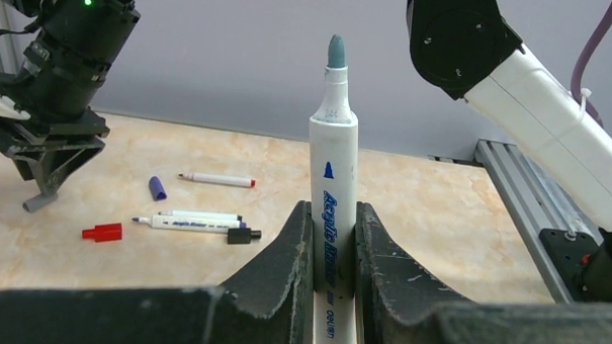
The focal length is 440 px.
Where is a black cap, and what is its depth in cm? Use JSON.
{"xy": [241, 236], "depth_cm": 44.0}
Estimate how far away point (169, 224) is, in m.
0.440
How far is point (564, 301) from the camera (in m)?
0.450
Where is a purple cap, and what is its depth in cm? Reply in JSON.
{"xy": [157, 190], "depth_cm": 47.5}
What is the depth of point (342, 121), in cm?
11.1
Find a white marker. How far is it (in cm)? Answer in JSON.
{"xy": [333, 121], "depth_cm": 11.0}
